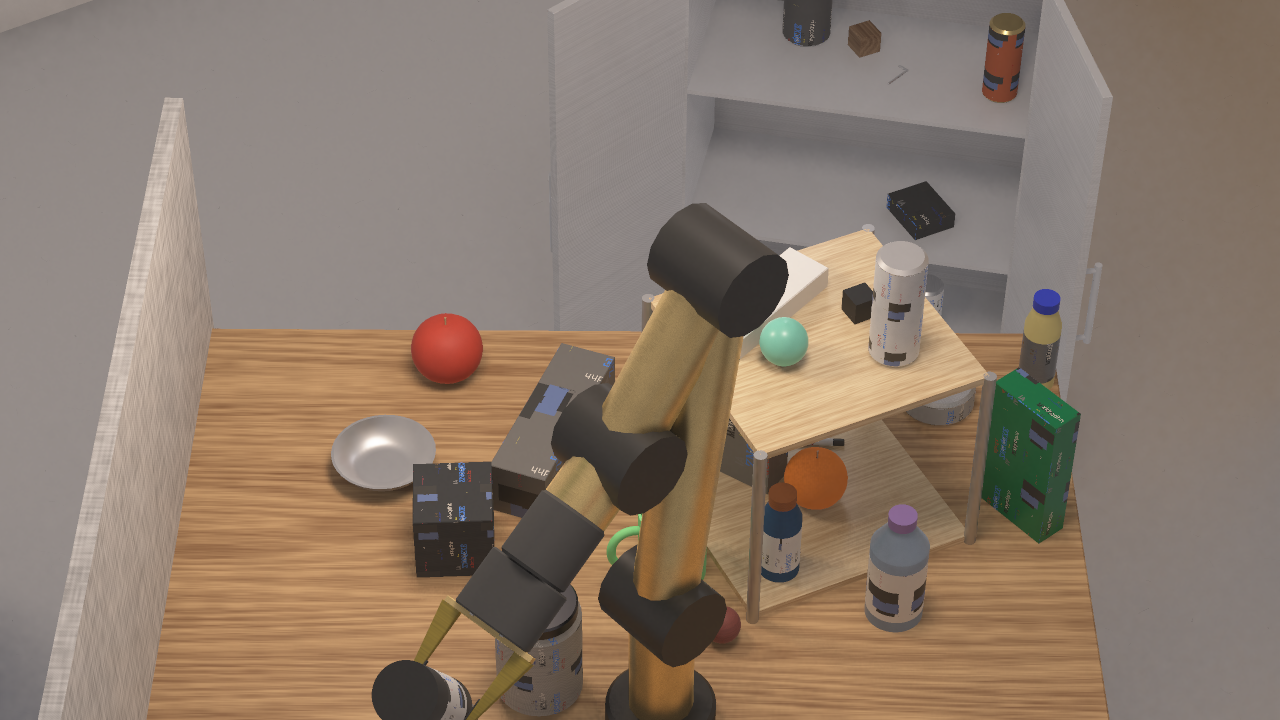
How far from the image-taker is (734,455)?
309.1cm

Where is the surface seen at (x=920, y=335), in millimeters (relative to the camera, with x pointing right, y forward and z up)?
(289, 2888, 25)

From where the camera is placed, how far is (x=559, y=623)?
2.795 metres

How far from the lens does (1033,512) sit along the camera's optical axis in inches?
119.64

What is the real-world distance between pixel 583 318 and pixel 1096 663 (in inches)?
61.87

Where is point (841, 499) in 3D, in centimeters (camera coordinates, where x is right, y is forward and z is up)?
(22.3, 309.3, -15.4)

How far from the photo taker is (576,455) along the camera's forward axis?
2568 mm

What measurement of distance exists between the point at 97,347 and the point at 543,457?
174.4 centimetres

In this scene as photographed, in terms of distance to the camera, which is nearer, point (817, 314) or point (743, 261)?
point (743, 261)

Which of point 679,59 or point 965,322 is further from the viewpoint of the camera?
point 965,322

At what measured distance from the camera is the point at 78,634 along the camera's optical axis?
2.520 m

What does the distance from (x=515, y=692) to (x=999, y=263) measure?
171.2cm

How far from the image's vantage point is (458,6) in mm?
5292

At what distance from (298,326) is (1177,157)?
5.209 feet

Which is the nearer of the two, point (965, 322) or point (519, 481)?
point (519, 481)

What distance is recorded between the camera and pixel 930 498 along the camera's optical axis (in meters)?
3.095

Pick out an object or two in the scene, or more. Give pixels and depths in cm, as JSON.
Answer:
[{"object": "bottle", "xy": [897, 572], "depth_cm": 290.1}]

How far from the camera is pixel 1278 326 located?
4656mm
